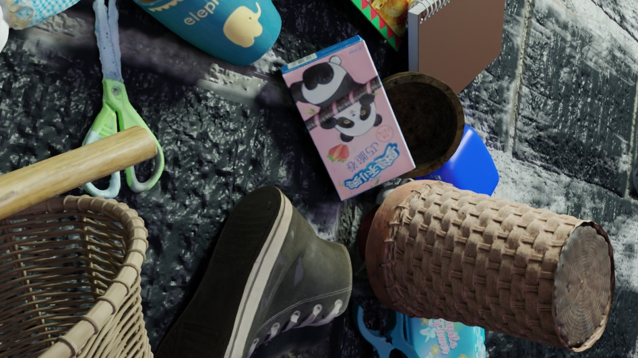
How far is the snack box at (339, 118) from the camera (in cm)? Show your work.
Edges: (318, 51), (377, 186)
Actual size ≈ 15.1 cm
Size in pixels = √((377 − 318)² + (186 − 51)²) = 147 px
Focal length ≈ 620 px
Depth = focal length × actual size ÷ size in pixels = 620 × 15.1 ÷ 147 = 63.7 cm
